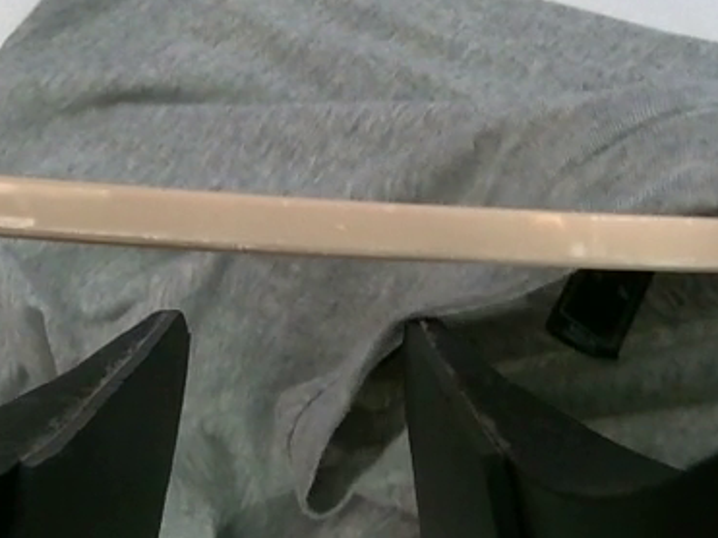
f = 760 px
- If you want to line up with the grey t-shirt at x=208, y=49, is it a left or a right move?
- left
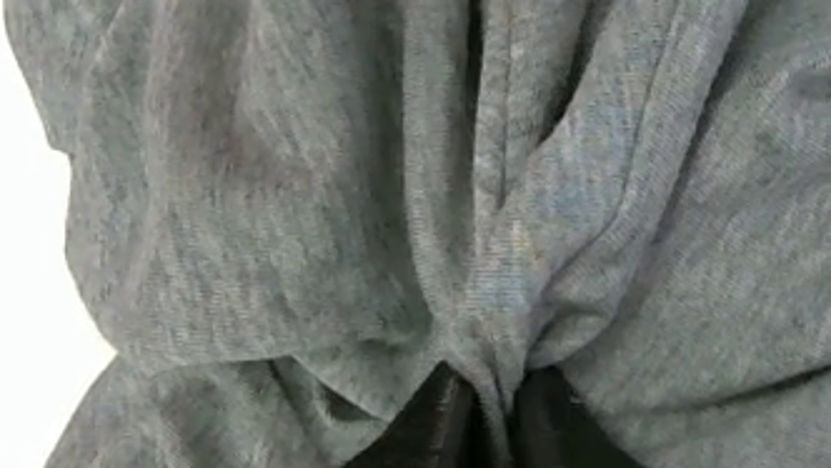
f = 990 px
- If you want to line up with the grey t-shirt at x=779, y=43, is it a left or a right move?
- right
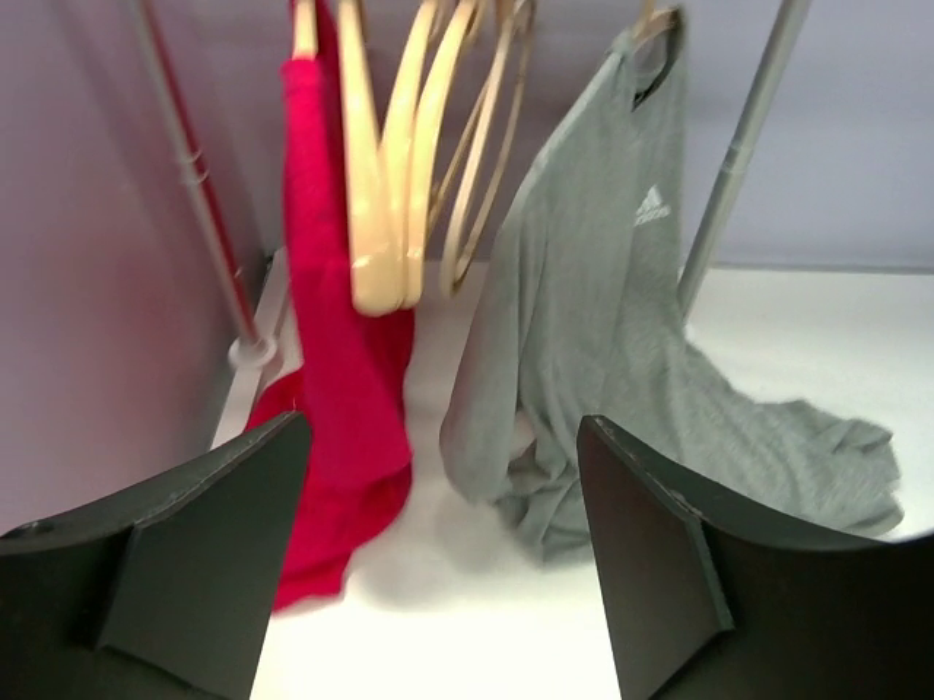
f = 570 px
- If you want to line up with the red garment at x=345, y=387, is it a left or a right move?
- left
